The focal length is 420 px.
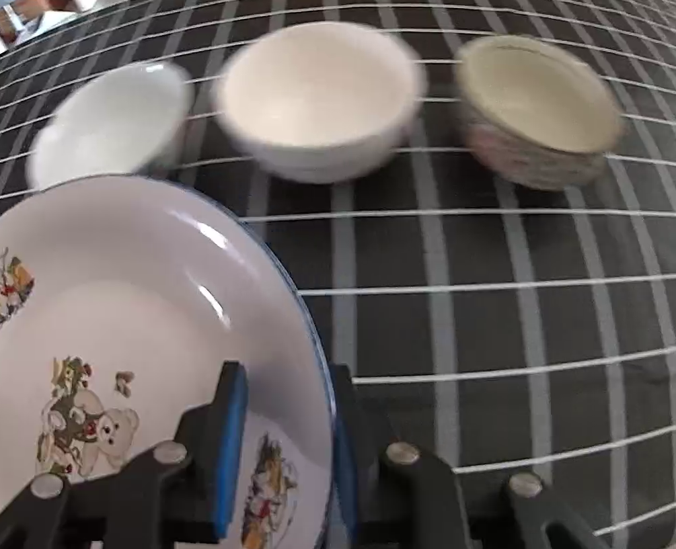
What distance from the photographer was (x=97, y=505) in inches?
2.41

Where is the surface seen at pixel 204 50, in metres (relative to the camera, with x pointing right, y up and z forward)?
(-0.114, 0.203, 0.317)

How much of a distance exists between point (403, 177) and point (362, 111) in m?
0.051

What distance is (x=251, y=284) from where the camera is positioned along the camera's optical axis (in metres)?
0.120

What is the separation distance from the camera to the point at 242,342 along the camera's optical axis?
0.125 meters

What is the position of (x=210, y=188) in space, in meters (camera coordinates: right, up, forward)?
(-0.081, 0.056, 0.251)

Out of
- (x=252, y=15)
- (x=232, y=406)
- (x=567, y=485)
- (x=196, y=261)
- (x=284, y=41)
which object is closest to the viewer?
(x=232, y=406)

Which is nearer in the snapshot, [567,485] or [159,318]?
[159,318]

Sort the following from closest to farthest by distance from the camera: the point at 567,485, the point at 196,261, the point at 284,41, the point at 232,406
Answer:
the point at 232,406 → the point at 196,261 → the point at 567,485 → the point at 284,41

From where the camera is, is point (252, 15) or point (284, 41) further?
point (252, 15)

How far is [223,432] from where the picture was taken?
84 millimetres

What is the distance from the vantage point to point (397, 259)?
8.82 inches

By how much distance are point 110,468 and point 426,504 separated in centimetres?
11.5

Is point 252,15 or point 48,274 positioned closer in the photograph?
point 48,274

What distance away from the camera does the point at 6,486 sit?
109mm

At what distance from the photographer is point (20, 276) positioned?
0.443ft

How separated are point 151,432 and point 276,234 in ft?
0.454

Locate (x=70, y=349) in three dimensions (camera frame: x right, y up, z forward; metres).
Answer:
(-0.103, -0.030, 0.133)

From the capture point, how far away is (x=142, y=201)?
12.8 cm

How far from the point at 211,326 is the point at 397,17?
328 millimetres

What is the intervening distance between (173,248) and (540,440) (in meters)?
0.192

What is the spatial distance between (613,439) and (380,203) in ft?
0.635

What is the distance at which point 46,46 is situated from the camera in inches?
14.66
